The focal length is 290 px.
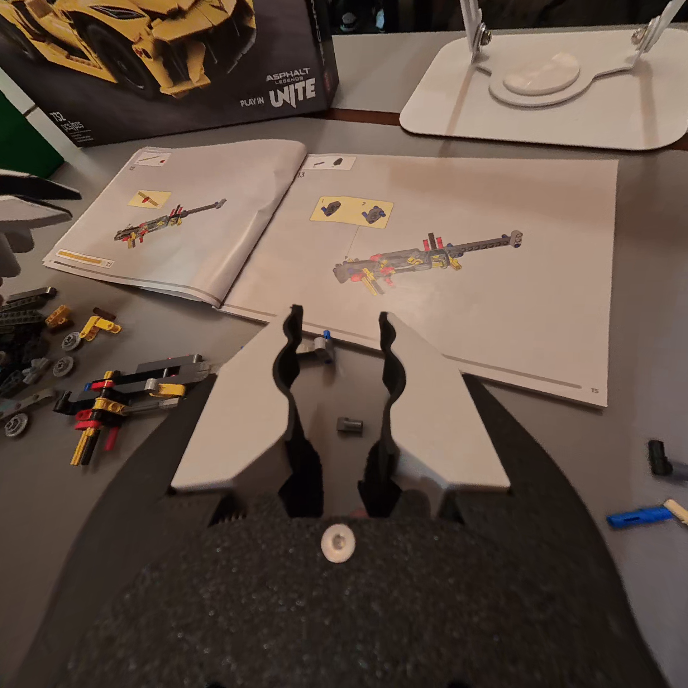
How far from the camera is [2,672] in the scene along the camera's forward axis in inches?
6.45

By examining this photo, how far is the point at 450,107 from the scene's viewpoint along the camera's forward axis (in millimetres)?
284

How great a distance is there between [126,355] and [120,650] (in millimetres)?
258

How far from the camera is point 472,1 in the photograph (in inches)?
9.77

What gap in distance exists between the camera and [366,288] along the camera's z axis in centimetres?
21.8

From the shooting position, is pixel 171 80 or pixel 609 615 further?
pixel 171 80

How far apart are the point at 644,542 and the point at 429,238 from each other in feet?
0.686

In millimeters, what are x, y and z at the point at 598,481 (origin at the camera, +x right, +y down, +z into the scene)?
(128, 69, 145)

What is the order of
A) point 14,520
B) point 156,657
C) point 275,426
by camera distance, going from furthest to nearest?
point 14,520 → point 275,426 → point 156,657

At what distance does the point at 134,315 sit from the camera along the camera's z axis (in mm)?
262

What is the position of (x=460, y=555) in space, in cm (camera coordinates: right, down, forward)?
(1.9, 3.5, 4.8)

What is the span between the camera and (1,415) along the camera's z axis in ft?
0.774

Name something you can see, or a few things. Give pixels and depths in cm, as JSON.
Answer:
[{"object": "blue pin", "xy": [638, 516], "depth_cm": 13.2}, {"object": "grey table", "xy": [602, 469], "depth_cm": 14.6}, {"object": "white stand", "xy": [540, 104], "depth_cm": 25.5}, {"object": "small dark grey connector", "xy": [349, 425], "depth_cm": 17.5}, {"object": "black connector", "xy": [657, 456], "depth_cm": 14.0}, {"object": "partly built assembly", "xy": [123, 394], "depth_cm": 21.8}]

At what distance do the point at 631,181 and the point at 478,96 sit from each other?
162 mm

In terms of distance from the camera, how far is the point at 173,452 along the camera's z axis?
0.069 m

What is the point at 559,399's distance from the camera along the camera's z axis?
0.537ft

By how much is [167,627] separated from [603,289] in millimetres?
245

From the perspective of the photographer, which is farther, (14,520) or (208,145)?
(208,145)
